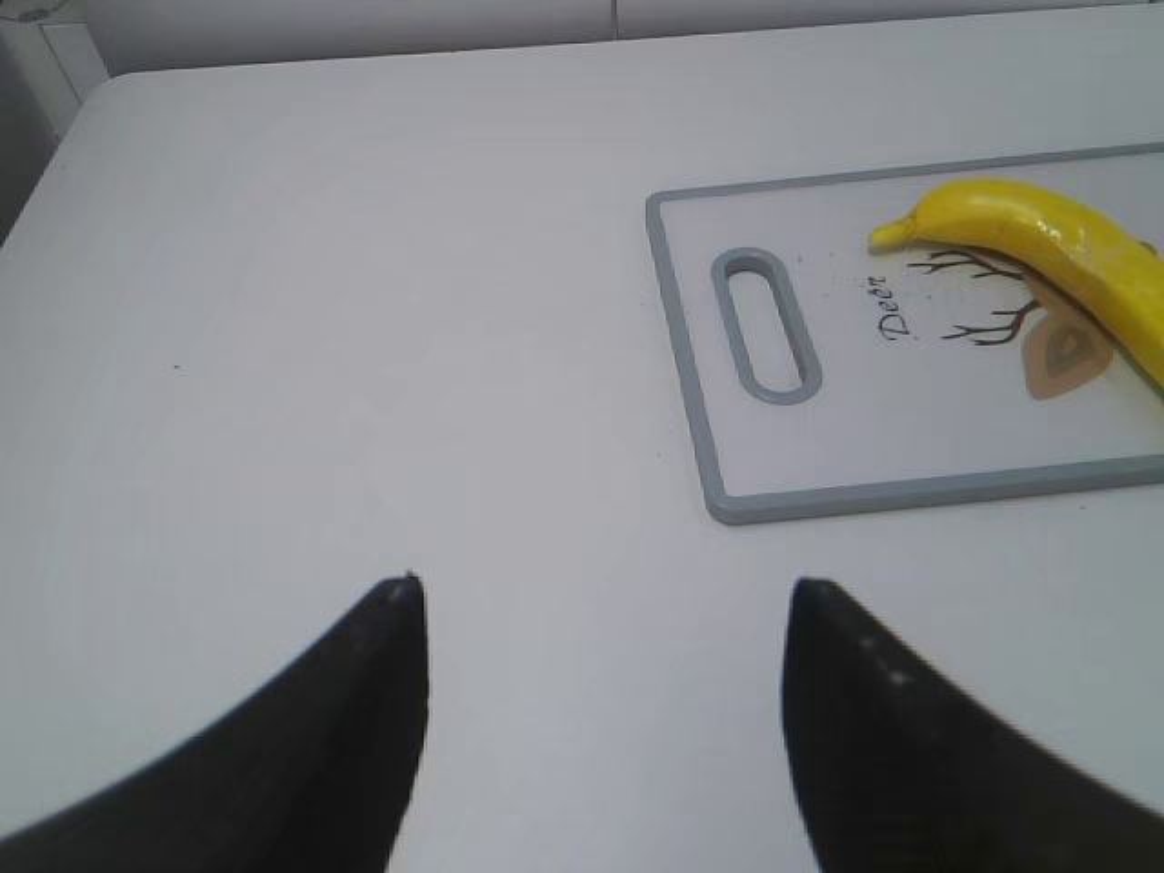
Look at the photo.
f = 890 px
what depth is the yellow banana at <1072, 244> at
It's about 17.6in away.
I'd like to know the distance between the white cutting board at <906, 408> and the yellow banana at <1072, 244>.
Close to 4.9in.
